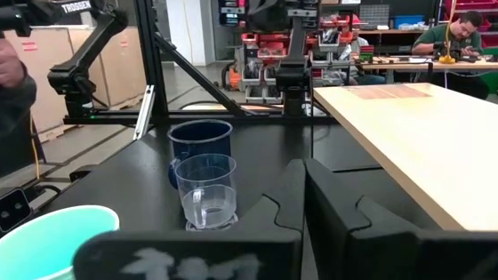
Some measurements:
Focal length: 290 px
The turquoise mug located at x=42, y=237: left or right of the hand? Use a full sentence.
Aligning the TCP with the turquoise mug located at x=42, y=237 requires a shift to the left.
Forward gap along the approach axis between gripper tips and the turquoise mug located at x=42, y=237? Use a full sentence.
The forward distance from the fingertips along the gripper's axis to the turquoise mug located at x=42, y=237 is 9.2 cm.
